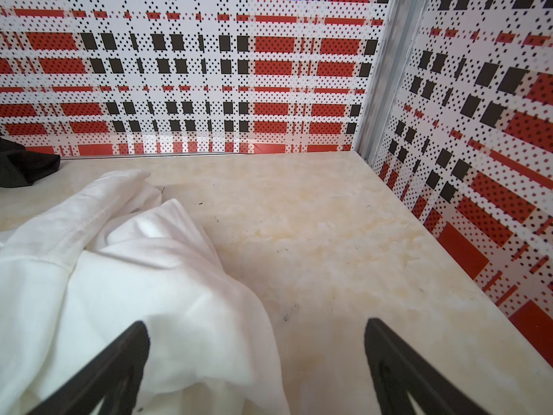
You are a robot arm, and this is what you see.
Between the spot at pixel column 327, row 109 and the spot at pixel column 171, row 80, the object deeper in the scene is the spot at pixel column 327, row 109.
The spot at pixel column 195, row 63 appears at a camera distance of 397 mm.
The z-distance from the camera to the spot at pixel column 184, row 145 is 478 mm.
From the viewpoint, the spot at pixel column 437, row 238 is farther than the spot at pixel column 309, row 232 by approximately 67 mm.
Along the camera's viewing axis, the spot at pixel column 330, row 50 is 414 mm out.
The direct distance between the spot at pixel column 184, row 145 and the spot at pixel column 330, row 50 works out to 326 mm.
